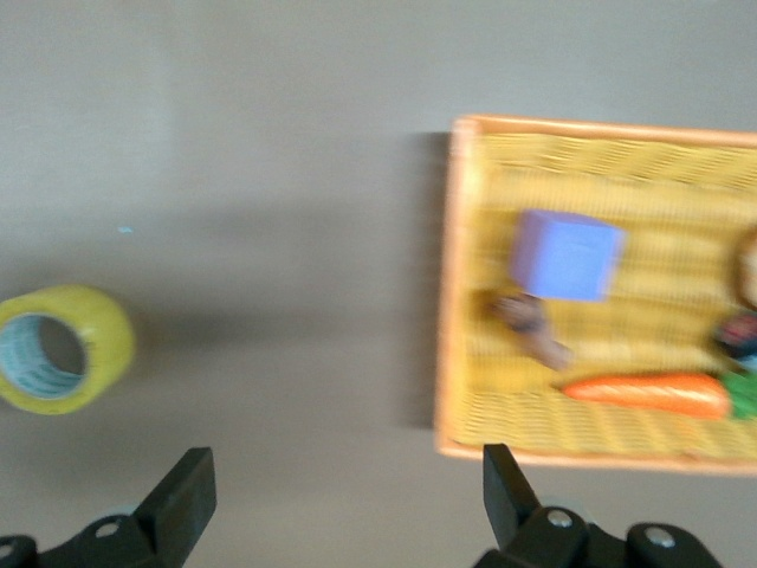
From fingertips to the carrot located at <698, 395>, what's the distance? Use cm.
It measures 39.5cm.

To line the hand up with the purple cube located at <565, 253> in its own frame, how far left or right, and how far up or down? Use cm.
It's 15.8cm right and 6.2cm up in the gripper's frame.

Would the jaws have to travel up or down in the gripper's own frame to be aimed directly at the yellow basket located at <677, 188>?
Move up.

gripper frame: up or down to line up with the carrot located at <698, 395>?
To aim directly at the carrot located at <698, 395>, the end effector must shift, in its own frame, down.

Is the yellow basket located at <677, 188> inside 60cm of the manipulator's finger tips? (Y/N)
Y

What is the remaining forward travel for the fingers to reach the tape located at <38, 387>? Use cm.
Something like 24.7cm.

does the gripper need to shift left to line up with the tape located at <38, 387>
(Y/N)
Y

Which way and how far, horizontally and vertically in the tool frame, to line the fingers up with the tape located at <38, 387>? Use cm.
To center the tape located at <38, 387> on the tool axis, the gripper moves 30.0cm left and 6.2cm down.

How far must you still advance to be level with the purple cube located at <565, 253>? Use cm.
20.3cm more.

